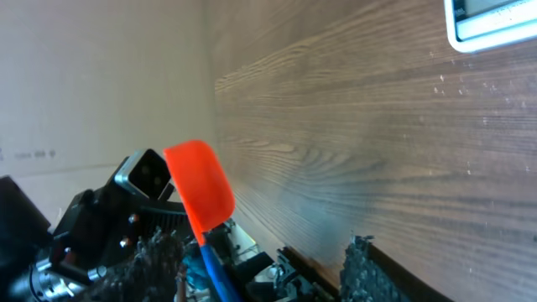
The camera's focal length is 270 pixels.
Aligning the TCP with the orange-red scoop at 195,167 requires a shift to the left.
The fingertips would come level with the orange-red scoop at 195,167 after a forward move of 7.7 centimeters.
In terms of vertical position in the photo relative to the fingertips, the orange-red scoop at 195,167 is further up.
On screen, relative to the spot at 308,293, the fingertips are higher.
